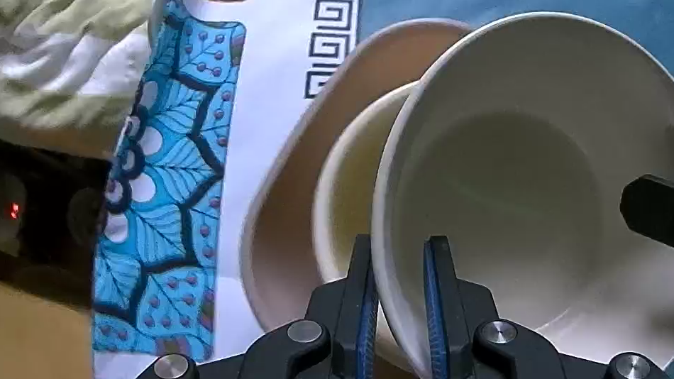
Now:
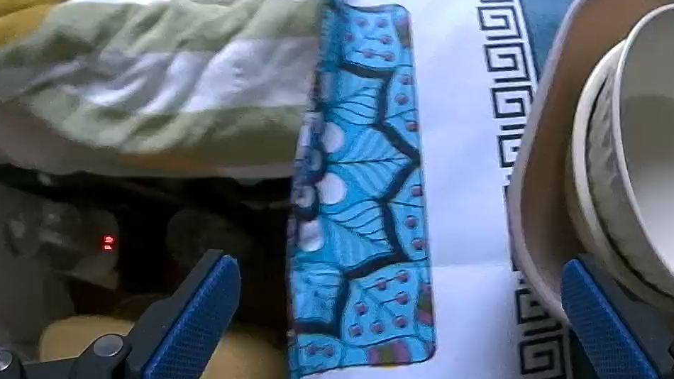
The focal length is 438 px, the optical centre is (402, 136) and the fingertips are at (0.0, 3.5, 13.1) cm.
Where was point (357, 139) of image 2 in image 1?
[173, 146]
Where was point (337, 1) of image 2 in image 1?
[177, 14]
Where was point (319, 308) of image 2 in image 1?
[116, 294]
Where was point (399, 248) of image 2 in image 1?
[191, 253]
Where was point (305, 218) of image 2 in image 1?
[113, 210]
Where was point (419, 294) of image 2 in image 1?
[203, 299]
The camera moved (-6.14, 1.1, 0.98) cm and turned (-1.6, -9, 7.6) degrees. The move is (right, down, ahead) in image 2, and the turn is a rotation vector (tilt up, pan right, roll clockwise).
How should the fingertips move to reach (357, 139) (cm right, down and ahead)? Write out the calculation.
Match in image 1: (173, 146)
Lens distortion: too large to triangulate
Estimated depth ~ 20.8 cm
Right of the camera = (x - centre x) * depth / focal length = (357 - 402) * 20.8 / 438 = -2.1 cm
Down from the camera = (y - centre y) * depth / focal length = (139 - 136) * 20.8 / 438 = 0.1 cm
Offset = (right, down, depth) - fingertips = (-2.1, 0.1, 20.8) - (0.0, 3.5, 13.1) = (-2.1, -3.4, 7.7) cm
Is that point where the fingertips would close? no
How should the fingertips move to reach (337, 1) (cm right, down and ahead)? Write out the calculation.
Match in image 1: (177, 14)
Lens distortion: too large to triangulate
Estimated depth ~ 20.4 cm
Right of the camera ~ -3.2 cm
Down from the camera ~ -6.6 cm
Offset = (right, down, depth) - fingertips = (-3.2, -6.6, 20.4) - (0.0, 3.5, 13.1) = (-3.2, -10.1, 7.3) cm
Is that point where the fingertips would close? no
